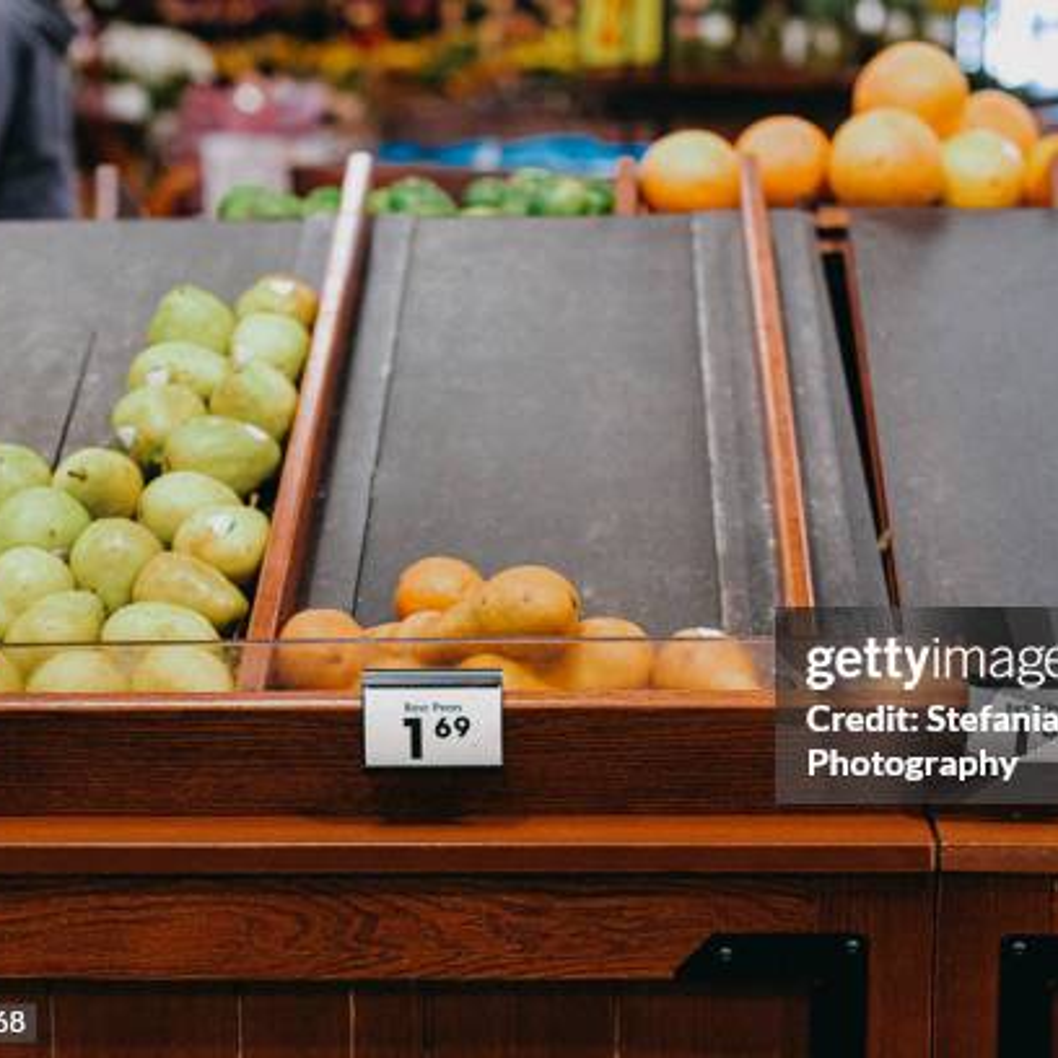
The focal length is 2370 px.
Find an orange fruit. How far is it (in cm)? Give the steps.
Location: (885, 159)
Edges: (831, 156), (940, 164)
Apparent size = sqrt((940 - 831)^2 + (164 - 156)^2) = 109 px
True size: about 9.7 cm
Depth = focal length * true size / apparent size = 2370 * 9.7 / 109 = 210.9 cm
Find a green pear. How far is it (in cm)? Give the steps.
Location: (159, 626)
Edges: (105, 623), (219, 634)
Apparent size = sqrt((219 - 105)^2 + (634 - 623)^2) = 115 px
True size: about 7.6 cm
Depth = focal length * true size / apparent size = 2370 * 7.6 / 115 = 156.6 cm
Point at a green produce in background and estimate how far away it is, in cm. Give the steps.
Location: (224, 452)
Edges: (167, 442), (278, 462)
Apparent size = sqrt((278 - 167)^2 + (462 - 442)^2) = 113 px
True size: about 8.5 cm
Depth = focal length * true size / apparent size = 2370 * 8.5 / 113 = 178.3 cm
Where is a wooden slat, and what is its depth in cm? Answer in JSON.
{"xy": [333, 763], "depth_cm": 145.0}
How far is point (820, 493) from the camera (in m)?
1.762
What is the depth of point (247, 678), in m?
1.452
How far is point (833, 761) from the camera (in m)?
1.447
